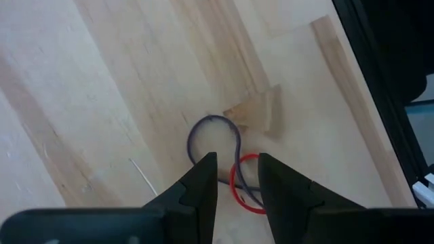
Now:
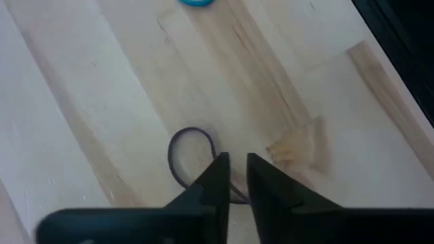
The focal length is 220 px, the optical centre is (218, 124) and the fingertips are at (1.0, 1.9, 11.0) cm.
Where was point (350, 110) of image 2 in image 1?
[308, 82]
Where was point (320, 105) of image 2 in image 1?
[280, 75]
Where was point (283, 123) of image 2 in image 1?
[243, 89]
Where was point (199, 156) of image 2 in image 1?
[151, 113]
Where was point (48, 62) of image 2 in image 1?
out of view
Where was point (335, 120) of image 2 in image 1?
[293, 90]
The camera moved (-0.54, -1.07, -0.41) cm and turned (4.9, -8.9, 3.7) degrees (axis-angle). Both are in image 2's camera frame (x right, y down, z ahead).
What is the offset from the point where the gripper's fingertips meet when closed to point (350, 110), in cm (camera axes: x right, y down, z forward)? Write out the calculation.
Match in image 1: (308, 82)
Lens distortion: small
Without the rotation = (308, 82) rotated by (-4.9, 8.9, -3.7) degrees = (347, 92)
Disparity in y = 92 − 110 = -18 px
Pixels from centre = 92 − 124 = -32 px
Depth = (focal length × move down − pixels from centre × move ahead) / disparity = (220 × (-1.07) − (-32) × (-0.41)) / (-18) = (-235.4 − 13.12) / (-18) = -248.52 / (-18) = 13.8 cm
Right of the camera = (x − centre x) × depth / focal length = (350 − 218) × 13.8 / 220 = 8.3 cm
Down from the camera = (y − centre y) × depth / focal length = (110 − 124) × 13.8 / 220 = -0.9 cm
Offset = (right, down, depth) − fingertips = (8.3, -0.9, 13.8) − (1.0, 1.9, 11.0) = (7.3, -2.8, 2.8) cm
Between the fingers? no
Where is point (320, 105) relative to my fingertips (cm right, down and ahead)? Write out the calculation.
Match in image 1: (280, 75)
Lens distortion: small
Without the rotation = (280, 75) rotated by (-4.9, 8.9, -3.7) degrees = (315, 87)
Disparity in y = 87 − 105 = -18 px
Pixels from centre = 87 − 124 = -37 px
Depth = (focal length × move down − pixels from centre × move ahead) / disparity = (220 × (-1.07) − (-37) × (-0.41)) / (-18) = (-235.4 − 15.17) / (-18) = -250.57 / (-18) = 13.9 cm
Right of the camera = (x − centre x) × depth / focal length = (320 − 218) × 13.9 / 220 = 6.4 cm
Down from the camera = (y − centre y) × depth / focal length = (105 − 124) × 13.9 / 220 = -1.2 cm
Offset = (right, down, depth) − fingertips = (6.4, -1.2, 13.9) − (1.0, 1.9, 11.0) = (5.4, -3.1, 2.9) cm
Between the fingers? no
